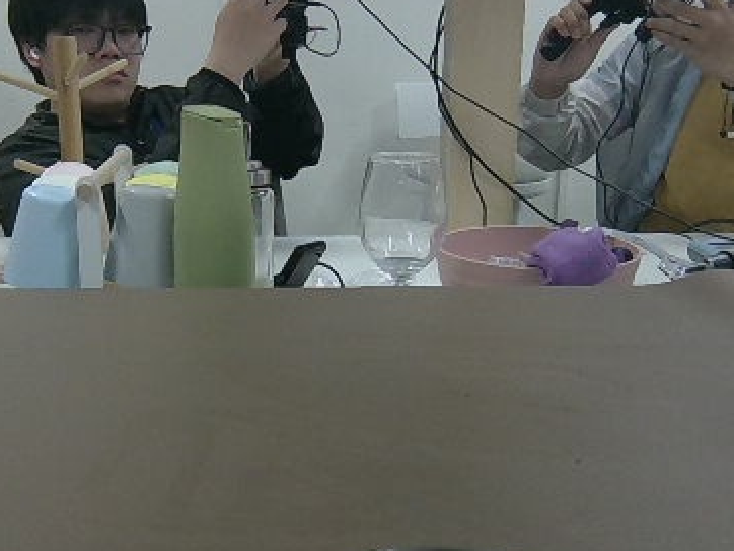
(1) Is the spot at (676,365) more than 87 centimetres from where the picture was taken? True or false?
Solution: false
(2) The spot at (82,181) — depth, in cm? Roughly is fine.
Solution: roughly 77 centimetres
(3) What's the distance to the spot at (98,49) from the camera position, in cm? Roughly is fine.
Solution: roughly 139 centimetres
